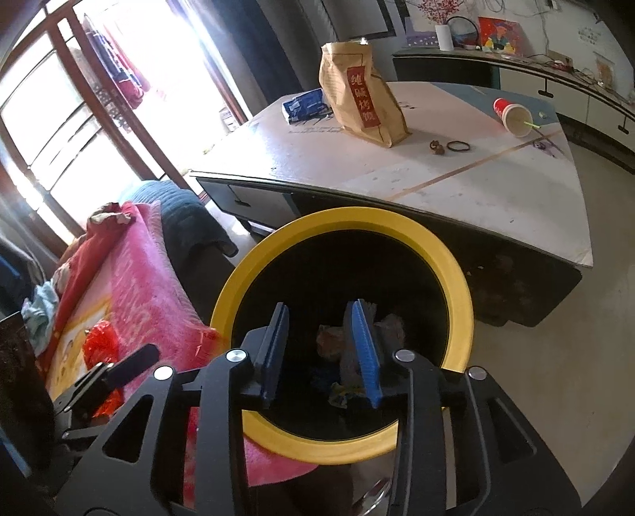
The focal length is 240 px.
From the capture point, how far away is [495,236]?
0.943ft

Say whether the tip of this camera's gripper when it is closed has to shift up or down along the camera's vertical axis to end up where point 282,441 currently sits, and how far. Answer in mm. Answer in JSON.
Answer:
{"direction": "down", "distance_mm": 123}

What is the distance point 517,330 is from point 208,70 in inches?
90.52

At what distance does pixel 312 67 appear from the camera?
1605 millimetres

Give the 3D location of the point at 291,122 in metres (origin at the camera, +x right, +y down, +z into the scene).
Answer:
(-0.096, -0.473, 0.796)

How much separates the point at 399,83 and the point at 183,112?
7.364 feet

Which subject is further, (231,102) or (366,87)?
(231,102)

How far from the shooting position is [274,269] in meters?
0.313

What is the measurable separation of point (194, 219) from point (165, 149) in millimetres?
1980

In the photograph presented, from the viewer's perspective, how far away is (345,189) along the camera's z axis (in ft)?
1.498

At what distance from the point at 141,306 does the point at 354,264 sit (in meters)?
0.296

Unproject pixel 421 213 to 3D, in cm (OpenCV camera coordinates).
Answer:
(16.4, -6.2, 35.9)

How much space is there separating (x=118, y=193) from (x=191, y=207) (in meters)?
1.149

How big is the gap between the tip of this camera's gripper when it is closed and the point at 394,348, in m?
0.054

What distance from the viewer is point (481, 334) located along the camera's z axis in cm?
54.6

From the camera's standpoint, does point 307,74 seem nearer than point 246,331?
No

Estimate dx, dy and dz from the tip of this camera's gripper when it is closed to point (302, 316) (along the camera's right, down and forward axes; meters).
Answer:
(-0.026, 0.066, 0.260)

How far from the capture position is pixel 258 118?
3.404ft

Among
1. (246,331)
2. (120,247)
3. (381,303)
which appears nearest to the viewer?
(246,331)

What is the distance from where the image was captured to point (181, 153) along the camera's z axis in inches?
88.37

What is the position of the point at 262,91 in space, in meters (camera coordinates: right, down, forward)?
(-0.396, -1.171, 1.463)

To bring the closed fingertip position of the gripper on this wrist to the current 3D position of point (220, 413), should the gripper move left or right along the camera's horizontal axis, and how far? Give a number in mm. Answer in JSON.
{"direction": "left", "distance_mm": 27}

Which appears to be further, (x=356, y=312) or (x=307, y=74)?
(x=307, y=74)

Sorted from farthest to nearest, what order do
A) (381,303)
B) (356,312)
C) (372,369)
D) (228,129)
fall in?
(228,129)
(381,303)
(356,312)
(372,369)

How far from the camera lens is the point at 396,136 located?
48.8 cm

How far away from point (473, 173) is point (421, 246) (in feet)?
0.865

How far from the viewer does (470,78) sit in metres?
0.974
